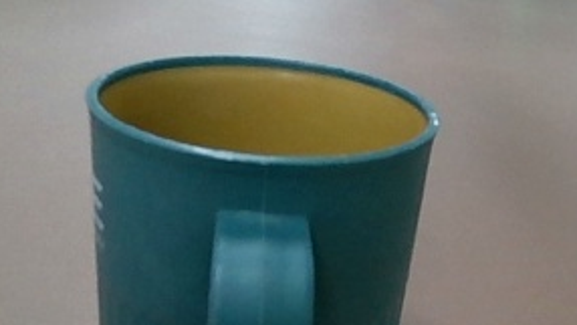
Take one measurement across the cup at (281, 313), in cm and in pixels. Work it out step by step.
Physical size ~ 7.0 cm
Edge pixels: (99, 313), (400, 313)
Size in the image = 400 - 99 = 301 px
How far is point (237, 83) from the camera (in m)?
0.209
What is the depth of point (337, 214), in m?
0.154
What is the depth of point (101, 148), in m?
0.163
